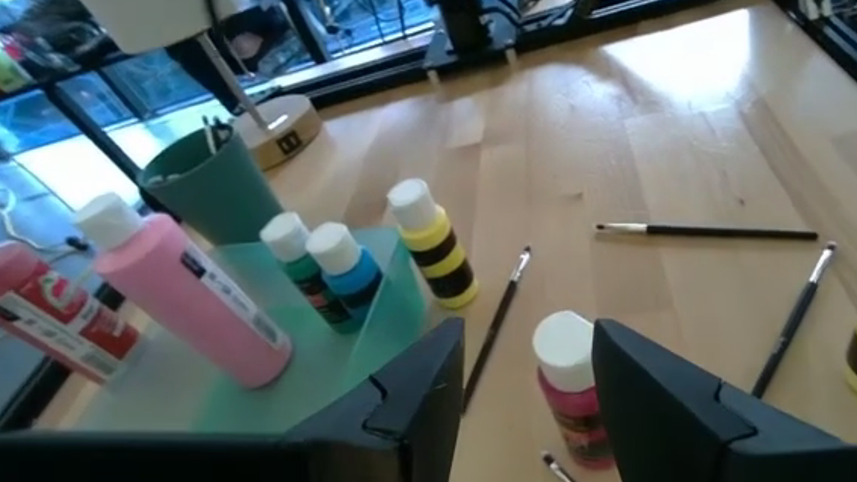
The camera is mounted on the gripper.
[request] If the red bottle near (49, 312) rolls and bumps the small pink bottle near (563, 331), does the small pink bottle near (563, 331) get pushed right or left as the camera sees it?
[reply] Right
[request] If the arms must not cross, with one working from the image's left and the other from its right, which object goes to the left arm, the small pink bottle near (563, 331) or the red bottle near (49, 312)?
[reply] The red bottle
